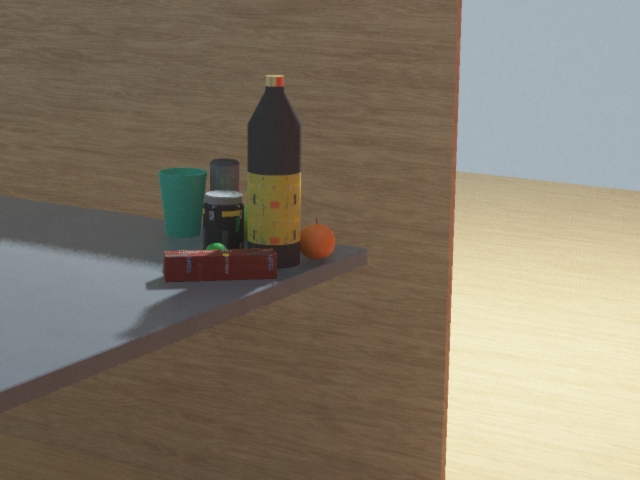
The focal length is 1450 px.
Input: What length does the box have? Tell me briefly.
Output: close to 0.18 m
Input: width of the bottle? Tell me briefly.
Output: The bottle: about 0.09 m.
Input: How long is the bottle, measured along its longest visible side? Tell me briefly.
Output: I'd say 0.28 m.
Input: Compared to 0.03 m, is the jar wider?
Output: yep
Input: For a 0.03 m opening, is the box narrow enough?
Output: nope
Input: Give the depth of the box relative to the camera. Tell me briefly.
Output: Its depth is about 2.29 m.
